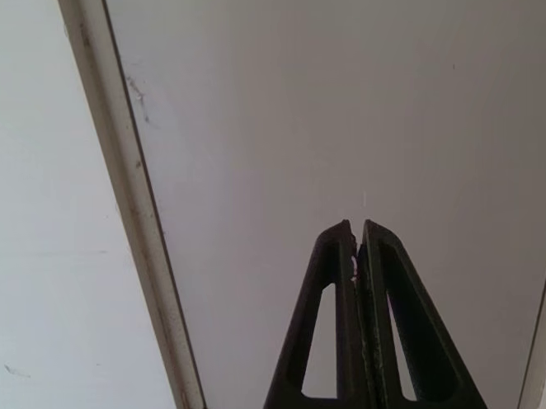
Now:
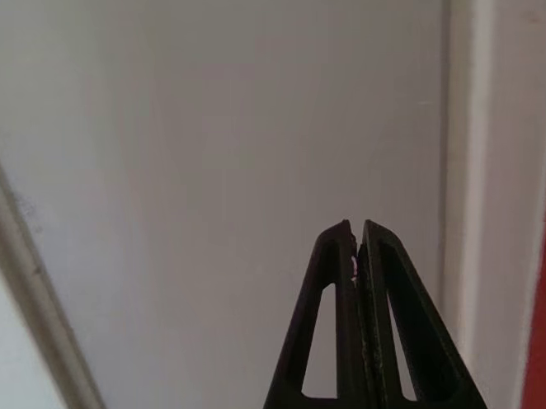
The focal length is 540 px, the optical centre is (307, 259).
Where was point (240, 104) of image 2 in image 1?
[369, 8]
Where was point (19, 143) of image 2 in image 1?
[140, 26]
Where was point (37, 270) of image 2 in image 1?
[140, 163]
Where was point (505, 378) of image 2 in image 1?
out of view
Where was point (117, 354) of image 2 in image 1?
[203, 265]
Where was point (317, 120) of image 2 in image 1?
[450, 37]
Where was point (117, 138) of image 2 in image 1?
[236, 33]
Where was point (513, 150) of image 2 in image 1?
out of view
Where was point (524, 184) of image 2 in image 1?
out of view
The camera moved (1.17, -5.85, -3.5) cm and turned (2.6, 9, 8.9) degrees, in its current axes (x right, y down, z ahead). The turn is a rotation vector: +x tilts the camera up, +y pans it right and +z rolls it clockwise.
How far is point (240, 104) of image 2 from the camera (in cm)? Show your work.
Match in image 1: (369, 8)
Lens distortion: small
With the camera's turn undone = (369, 8) rotated by (-2.6, -9, -8.9) degrees = (247, 37)
Shift in y = 37 - 104 = -67 px
Pixels from centre = 37 - 259 = -222 px
Depth = (focal length * move down - pixels from centre * move ahead) / shift = (540 * (-5.85) - (-222) * (-3.5)) / (-67) = (-3159 - 777) / (-67) = -3936 / (-67) = 58.7 cm
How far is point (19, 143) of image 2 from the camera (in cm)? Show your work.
Match in image 1: (140, 26)
Lens distortion: small
With the camera's turn undone = (140, 26) rotated by (-2.6, -9, -8.9) degrees = (11, 76)
Shift in y = 76 - 143 = -67 px
Pixels from centre = 76 - 259 = -183 px
Depth = (focal length * move down - pixels from centre * move ahead) / shift = (540 * (-5.85) - (-183) * (-3.5)) / (-67) = (-3159 - 640.5) / (-67) = -3799.5 / (-67) = 56.7 cm
